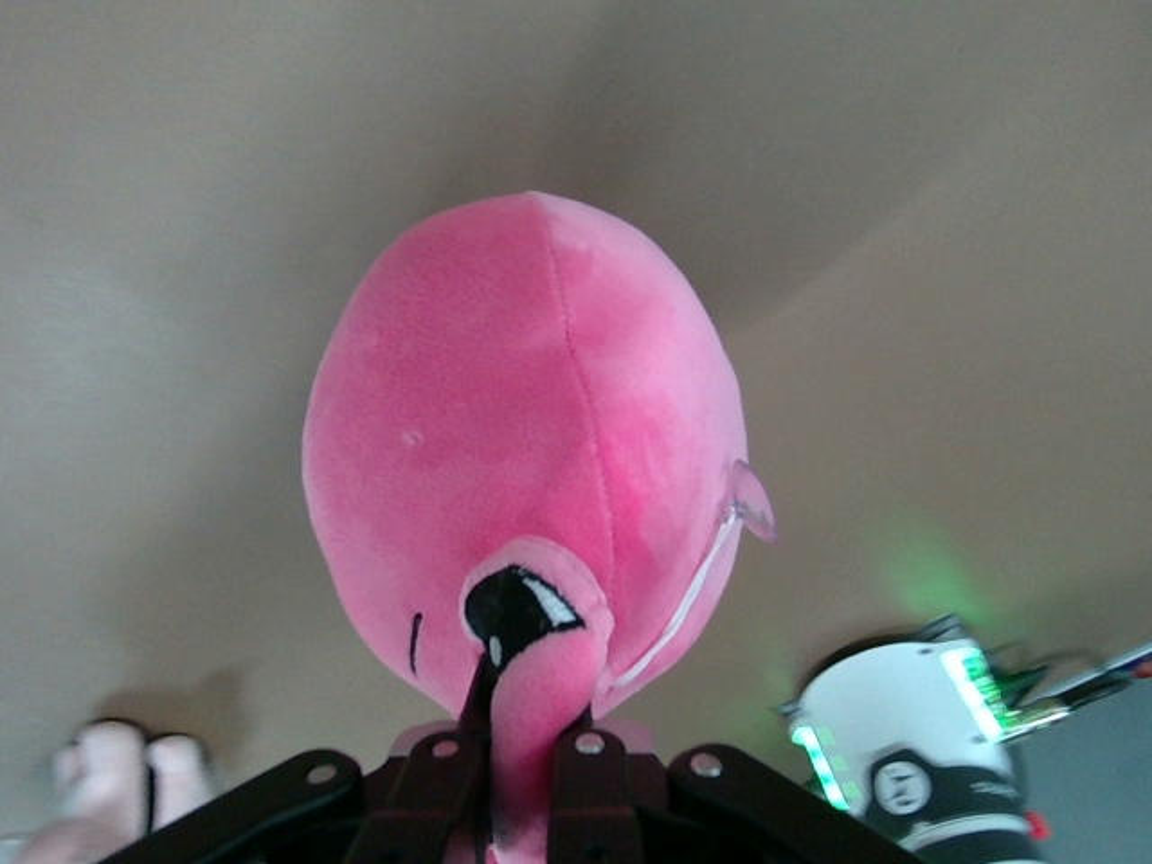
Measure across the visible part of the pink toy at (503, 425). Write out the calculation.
True size ≈ 12.9 cm
Endpoints: (394, 245), (655, 675)
Apparent size = √((655 - 394)² + (675 - 245)²) = 503 px
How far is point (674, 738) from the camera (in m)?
0.688
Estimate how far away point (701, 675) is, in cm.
62.5
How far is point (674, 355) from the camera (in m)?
0.179
